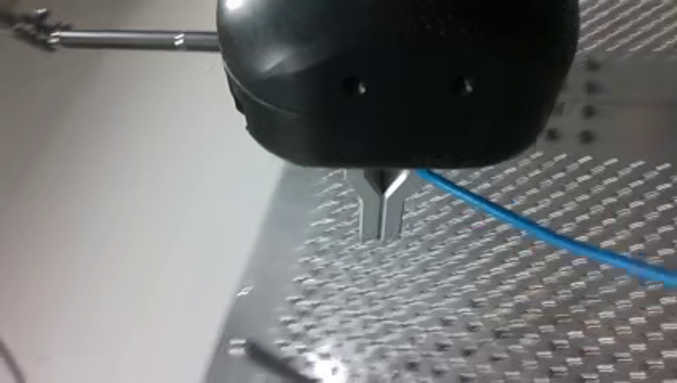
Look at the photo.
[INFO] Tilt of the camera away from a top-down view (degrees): 36 deg
